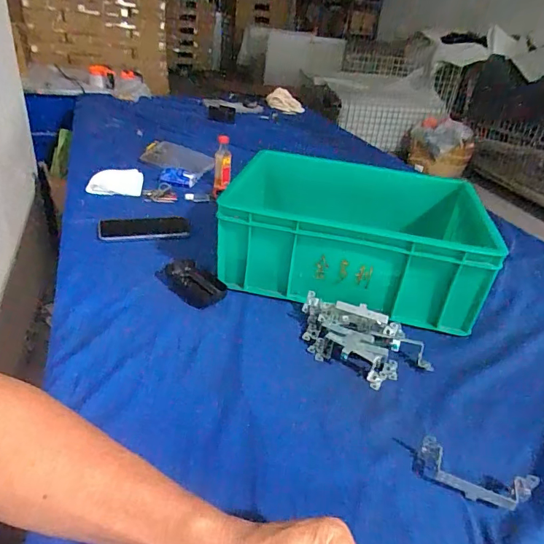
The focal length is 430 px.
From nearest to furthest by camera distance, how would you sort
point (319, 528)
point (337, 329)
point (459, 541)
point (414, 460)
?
point (319, 528)
point (459, 541)
point (414, 460)
point (337, 329)

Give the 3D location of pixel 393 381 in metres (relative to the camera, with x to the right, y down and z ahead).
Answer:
(0.152, 0.137, 0.540)

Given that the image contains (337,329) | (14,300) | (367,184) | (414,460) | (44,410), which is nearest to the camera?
(44,410)

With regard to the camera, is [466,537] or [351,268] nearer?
[466,537]

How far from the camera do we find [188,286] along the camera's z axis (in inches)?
26.29

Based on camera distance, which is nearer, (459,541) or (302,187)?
(459,541)

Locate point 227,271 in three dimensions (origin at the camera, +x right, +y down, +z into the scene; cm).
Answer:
(-6.8, -0.1, 66.1)

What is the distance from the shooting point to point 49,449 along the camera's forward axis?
12.61 inches

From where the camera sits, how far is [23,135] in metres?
1.465

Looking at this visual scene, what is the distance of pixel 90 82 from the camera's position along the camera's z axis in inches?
70.27

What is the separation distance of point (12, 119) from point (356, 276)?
1281 mm

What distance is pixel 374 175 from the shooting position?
0.827 m

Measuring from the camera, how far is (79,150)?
131.2 cm

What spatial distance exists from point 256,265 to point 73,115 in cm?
114.8

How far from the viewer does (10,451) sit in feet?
1.039

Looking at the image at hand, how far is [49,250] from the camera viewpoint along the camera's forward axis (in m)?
1.545

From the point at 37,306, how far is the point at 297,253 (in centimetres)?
122.7

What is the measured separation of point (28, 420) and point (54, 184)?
1.239 metres

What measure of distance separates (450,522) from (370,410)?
0.135 meters

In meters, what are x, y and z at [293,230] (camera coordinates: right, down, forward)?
(0.030, -0.058, 0.608)

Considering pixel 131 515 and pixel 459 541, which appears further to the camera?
pixel 459 541

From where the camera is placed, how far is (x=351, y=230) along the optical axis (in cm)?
58.9

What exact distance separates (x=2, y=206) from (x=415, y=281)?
1186 millimetres
